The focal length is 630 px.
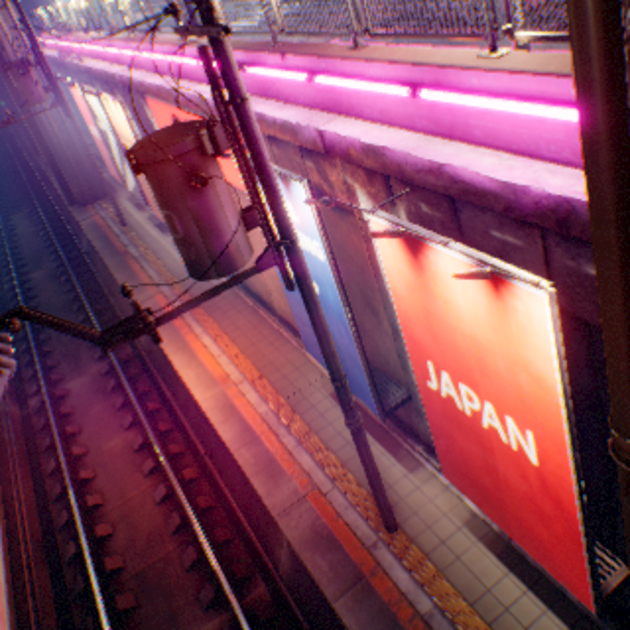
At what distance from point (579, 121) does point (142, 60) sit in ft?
55.4

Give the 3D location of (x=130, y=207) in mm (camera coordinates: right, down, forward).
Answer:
(-7923, -4764, 26995)

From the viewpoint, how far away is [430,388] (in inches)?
320

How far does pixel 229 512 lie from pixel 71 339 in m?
10.5

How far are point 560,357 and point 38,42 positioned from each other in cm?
2213

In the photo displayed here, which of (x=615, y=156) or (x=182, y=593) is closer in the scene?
(x=615, y=156)

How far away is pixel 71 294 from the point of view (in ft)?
80.4

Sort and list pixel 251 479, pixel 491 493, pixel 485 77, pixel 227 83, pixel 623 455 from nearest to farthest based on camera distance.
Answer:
pixel 623 455 → pixel 485 77 → pixel 227 83 → pixel 491 493 → pixel 251 479

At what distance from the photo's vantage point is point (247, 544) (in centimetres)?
1307

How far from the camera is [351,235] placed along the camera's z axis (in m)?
9.54

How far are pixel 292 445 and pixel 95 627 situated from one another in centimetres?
462

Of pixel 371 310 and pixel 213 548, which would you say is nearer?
pixel 371 310

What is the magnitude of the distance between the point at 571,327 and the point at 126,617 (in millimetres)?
10088

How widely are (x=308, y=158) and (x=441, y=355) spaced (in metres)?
3.83

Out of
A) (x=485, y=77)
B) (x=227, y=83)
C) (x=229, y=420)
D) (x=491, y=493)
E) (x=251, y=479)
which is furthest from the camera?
(x=229, y=420)

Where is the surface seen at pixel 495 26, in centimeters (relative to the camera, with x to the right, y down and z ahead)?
(179, -286, 585)

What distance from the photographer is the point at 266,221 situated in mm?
7541

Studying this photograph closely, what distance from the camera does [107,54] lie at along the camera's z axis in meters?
20.4

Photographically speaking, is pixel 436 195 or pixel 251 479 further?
pixel 251 479

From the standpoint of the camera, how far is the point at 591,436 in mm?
6807

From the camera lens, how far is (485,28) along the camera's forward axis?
18.7ft

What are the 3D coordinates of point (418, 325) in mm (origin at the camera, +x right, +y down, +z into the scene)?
(1223, 84, 7451)

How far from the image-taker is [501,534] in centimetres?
996
